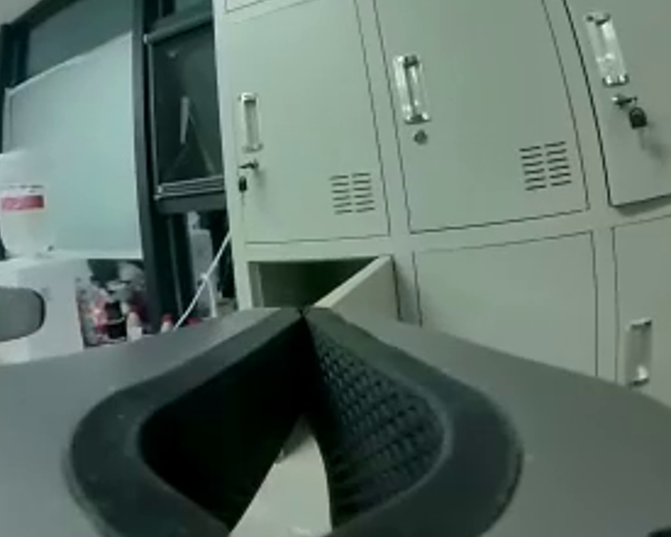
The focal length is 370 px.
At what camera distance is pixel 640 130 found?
43.2 cm

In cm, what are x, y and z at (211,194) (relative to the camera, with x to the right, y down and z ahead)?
(-52.1, -29.2, 148.6)

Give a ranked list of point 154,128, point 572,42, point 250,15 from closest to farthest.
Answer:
point 572,42, point 250,15, point 154,128

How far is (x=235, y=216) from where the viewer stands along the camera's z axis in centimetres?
66.7

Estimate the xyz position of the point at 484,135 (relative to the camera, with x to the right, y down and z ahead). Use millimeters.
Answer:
(223, -182, 504)

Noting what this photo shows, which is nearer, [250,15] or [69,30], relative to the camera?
[250,15]

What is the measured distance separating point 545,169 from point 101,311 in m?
1.814

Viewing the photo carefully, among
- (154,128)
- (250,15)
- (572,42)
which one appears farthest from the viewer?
(154,128)

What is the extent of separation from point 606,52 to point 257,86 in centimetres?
57.4

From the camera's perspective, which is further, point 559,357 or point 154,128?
point 154,128

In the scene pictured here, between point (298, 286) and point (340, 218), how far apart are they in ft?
0.694

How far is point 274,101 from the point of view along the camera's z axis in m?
0.587

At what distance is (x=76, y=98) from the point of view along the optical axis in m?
1.729

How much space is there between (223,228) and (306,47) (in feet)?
4.244

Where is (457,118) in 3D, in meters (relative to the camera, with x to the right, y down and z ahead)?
(0.186, -0.212, 0.507)

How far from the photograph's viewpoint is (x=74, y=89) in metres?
1.722

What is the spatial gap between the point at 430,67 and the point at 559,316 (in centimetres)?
42.5

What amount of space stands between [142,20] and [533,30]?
1766 millimetres

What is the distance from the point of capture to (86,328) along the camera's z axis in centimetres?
165.1

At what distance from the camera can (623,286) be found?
0.503 m

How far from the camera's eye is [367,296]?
47.9cm

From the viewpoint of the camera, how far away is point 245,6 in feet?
1.819

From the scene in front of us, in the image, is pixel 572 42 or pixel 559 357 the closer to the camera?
pixel 572 42
